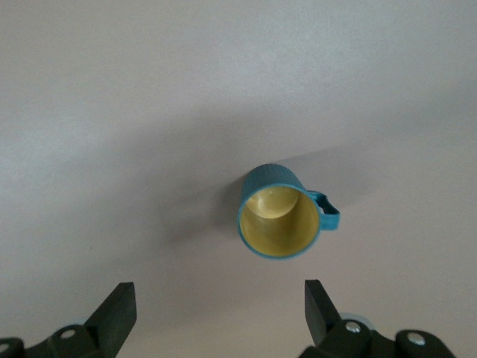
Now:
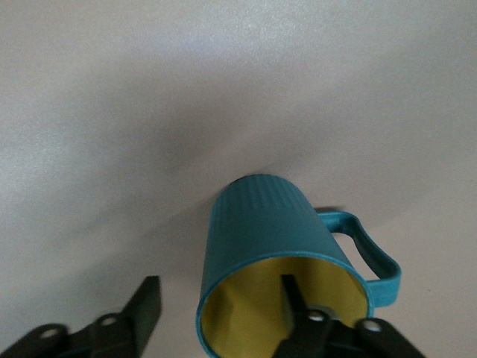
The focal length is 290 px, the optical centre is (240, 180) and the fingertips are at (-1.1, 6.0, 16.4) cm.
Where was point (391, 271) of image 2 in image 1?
[334, 212]
